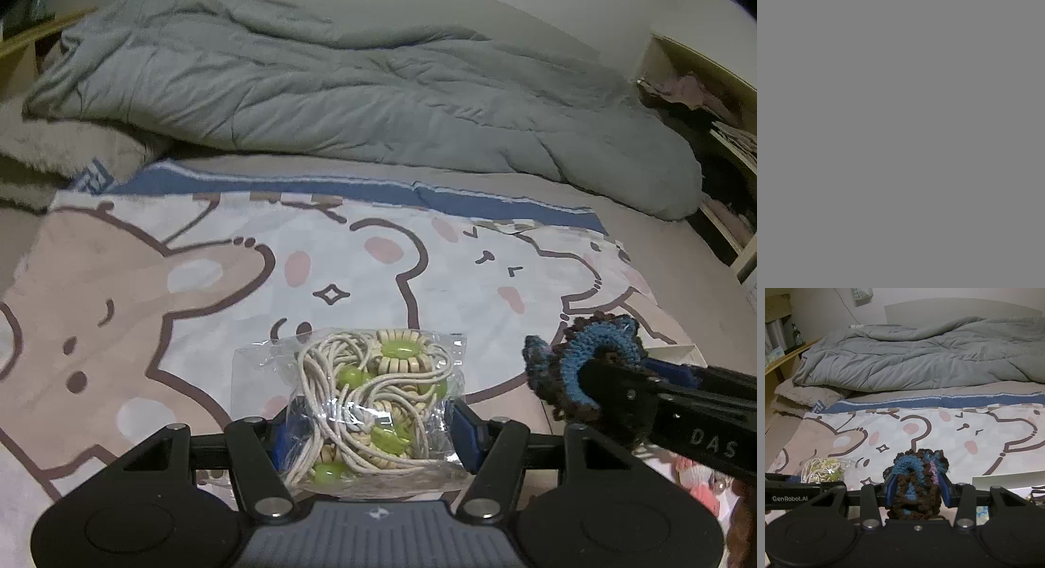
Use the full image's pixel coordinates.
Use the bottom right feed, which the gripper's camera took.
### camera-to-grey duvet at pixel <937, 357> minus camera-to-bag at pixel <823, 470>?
Roughly 453 mm.

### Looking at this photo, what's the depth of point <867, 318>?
Roughly 962 mm.

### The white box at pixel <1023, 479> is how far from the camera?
Roughly 222 mm.

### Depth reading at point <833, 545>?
Roughly 39 mm.

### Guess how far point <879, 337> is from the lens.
Roughly 812 mm.

